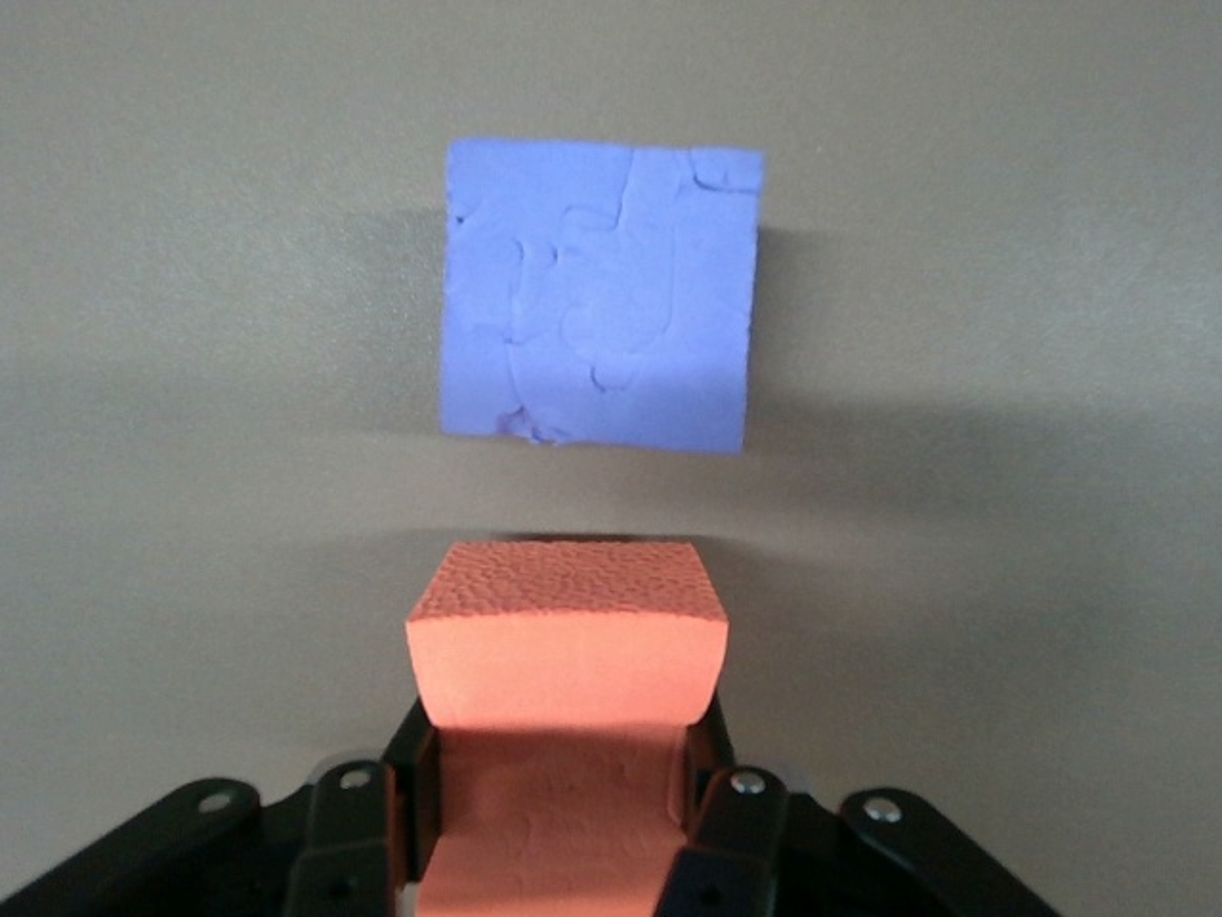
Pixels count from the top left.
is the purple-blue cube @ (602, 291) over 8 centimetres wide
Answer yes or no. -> No
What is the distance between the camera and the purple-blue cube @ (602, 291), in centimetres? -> The purple-blue cube @ (602, 291) sits about 14.6 centimetres away.
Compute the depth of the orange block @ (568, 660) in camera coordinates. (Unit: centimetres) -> 14.0 centimetres, roughly.
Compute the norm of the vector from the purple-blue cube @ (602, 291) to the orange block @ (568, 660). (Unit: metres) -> Looks like 0.071 metres.
